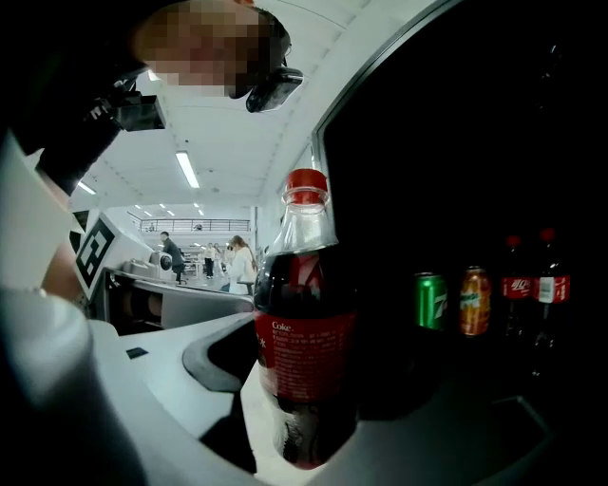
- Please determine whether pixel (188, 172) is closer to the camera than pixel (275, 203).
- yes
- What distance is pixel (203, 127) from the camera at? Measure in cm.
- Its depth is about 156 centimeters.
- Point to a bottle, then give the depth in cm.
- (305, 332), 7 centimeters
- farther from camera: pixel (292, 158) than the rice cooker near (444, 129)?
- I can't spot any rice cooker.
